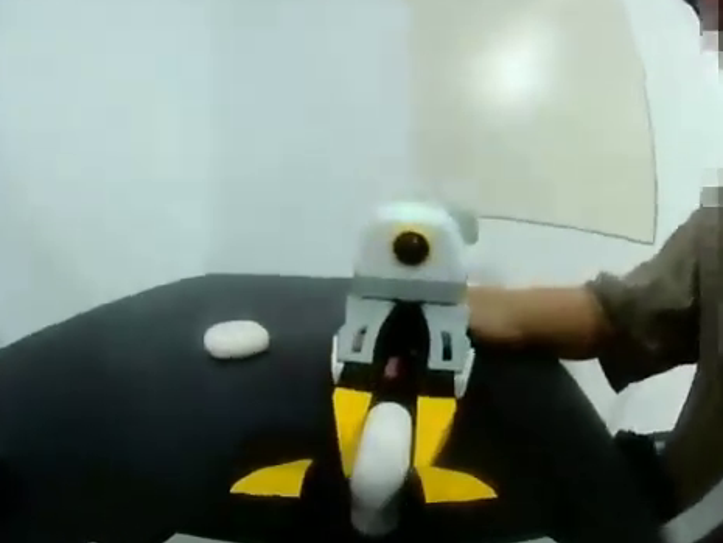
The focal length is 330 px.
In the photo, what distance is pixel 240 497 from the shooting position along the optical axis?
73mm

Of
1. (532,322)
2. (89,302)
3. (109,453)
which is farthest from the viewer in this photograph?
(89,302)

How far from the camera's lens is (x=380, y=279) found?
0.225 m

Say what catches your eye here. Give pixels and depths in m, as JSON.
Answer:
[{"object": "black table", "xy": [90, 397], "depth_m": 0.186}]

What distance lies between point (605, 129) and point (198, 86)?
93.0cm

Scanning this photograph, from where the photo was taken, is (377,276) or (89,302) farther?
(89,302)

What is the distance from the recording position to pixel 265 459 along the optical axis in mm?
154

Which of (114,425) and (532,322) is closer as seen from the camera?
(114,425)

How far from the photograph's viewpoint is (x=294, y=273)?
740 mm

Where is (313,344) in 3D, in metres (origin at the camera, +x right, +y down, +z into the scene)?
(-0.049, 0.074, 0.327)

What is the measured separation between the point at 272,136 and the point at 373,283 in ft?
1.961

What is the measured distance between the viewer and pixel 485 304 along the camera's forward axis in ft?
1.025

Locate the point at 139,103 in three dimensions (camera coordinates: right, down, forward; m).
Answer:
(-0.434, -0.350, 0.479)

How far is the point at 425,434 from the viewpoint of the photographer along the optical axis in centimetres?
14.1

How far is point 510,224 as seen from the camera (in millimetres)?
625

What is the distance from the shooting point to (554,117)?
55.7 cm

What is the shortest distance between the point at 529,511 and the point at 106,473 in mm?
228

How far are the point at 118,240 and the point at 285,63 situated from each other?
0.526 meters
